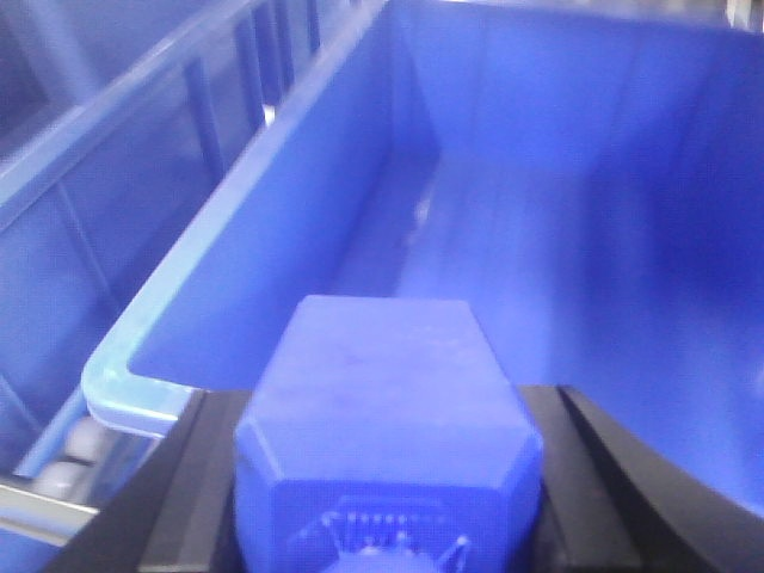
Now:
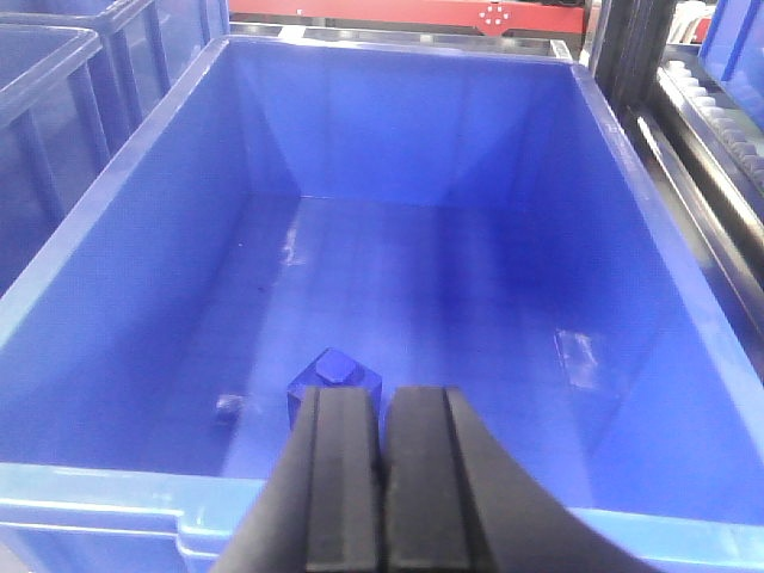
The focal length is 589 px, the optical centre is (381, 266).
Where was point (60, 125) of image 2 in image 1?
[223, 72]
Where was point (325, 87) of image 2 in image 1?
[481, 41]
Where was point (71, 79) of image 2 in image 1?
[236, 25]
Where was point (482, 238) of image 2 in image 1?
[636, 214]
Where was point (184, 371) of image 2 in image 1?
hidden
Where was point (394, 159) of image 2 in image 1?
[546, 122]
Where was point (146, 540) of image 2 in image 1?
hidden
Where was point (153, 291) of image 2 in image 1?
[302, 241]
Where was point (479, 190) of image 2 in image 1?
[637, 161]
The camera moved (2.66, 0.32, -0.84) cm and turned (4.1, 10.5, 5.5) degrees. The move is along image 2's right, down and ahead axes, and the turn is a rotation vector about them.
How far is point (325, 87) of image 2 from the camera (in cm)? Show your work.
Match in image 1: (481, 41)
Lens distortion: small
With the camera's turn undone = (481, 41) rotated by (-4.1, -10.5, -5.5) degrees = (352, 87)
Parallax in x = 352 − 325 = 27 px
Pixels from centre = 352 − 381 = -29 px
Depth = (focal length × move right − pixels from centre × move ahead) ÷ parallax = (589 × 2.66 − (-29) × (-0.84)) ÷ 27 = (1566.74 − 24.36) ÷ 27 = 1542.38 ÷ 27 = 57.1 cm
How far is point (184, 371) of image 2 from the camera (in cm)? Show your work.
Match in image 1: hidden, so can't triangulate
Depth by eye ≈ 46.1 cm
